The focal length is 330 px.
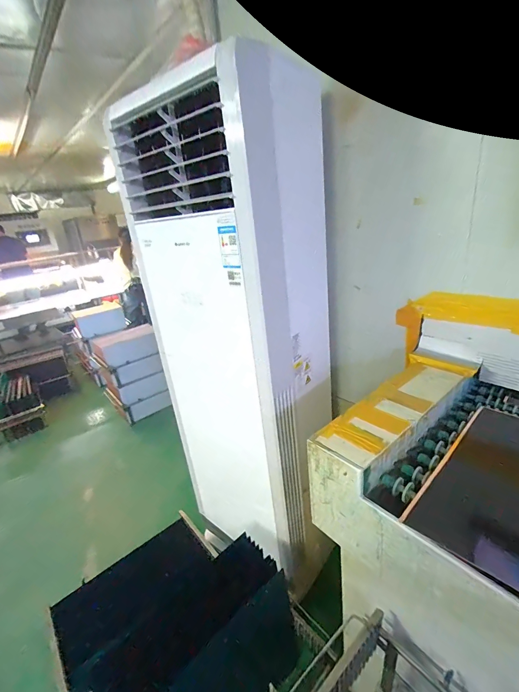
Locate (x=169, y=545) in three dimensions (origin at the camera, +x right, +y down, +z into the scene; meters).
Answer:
(-0.360, 0.799, 1.311)

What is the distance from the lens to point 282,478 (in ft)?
3.81

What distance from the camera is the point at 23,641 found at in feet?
4.47

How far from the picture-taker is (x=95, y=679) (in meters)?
1.02

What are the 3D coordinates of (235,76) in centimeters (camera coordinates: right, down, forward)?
(-4.9, -55.7, 67.8)

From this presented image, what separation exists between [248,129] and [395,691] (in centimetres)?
131.2

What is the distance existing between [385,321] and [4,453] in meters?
2.63

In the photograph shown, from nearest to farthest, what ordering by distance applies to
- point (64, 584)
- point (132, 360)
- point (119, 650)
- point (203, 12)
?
point (119, 650) → point (203, 12) → point (64, 584) → point (132, 360)

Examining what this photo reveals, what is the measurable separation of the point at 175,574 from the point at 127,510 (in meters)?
0.80

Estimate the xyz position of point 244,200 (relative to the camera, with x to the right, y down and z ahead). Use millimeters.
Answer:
(-35, -351, 793)

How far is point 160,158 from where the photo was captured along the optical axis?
3.013 feet

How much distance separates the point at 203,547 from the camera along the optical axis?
1.26 metres

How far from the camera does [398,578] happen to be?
0.66 m

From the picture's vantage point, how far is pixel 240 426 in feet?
5.33

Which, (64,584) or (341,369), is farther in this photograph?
(64,584)

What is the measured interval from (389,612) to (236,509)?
1.02m

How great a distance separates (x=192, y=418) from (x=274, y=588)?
755 millimetres

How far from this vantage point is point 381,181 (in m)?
1.00

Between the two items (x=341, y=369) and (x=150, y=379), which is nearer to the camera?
(x=341, y=369)

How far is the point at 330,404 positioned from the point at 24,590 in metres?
1.69

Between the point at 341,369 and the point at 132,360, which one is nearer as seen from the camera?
the point at 341,369

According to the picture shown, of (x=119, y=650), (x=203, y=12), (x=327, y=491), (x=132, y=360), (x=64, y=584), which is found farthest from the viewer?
(x=132, y=360)

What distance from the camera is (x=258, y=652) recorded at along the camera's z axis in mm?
1091
